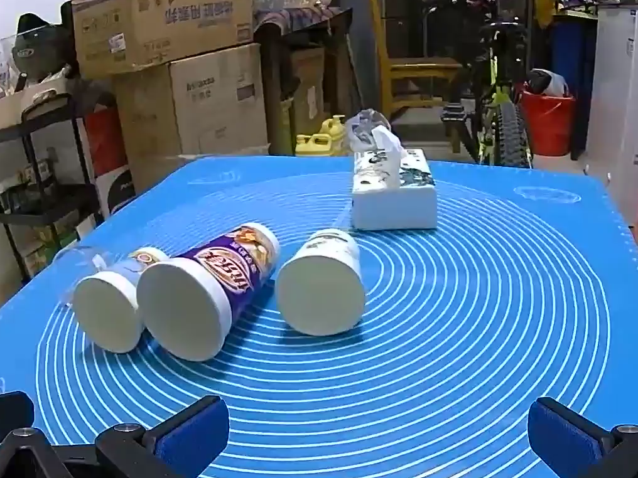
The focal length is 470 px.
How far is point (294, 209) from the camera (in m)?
0.565
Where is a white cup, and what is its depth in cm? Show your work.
Position in the image: (321, 282)
Endpoints: (274, 288), (362, 278)
Size in pixels = √((362 - 274)² + (288 - 278)²) = 89 px
Physical size ≈ 6.6 cm
Distance = focal length · physical size / size in pixels = 470 · 6.6 / 89 = 34.9 cm
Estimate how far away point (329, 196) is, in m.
0.598
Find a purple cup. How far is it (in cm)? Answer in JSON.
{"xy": [205, 292], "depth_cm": 30.3}
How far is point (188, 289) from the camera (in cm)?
30.6
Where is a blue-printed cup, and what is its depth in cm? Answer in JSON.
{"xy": [111, 301], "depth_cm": 32.3}
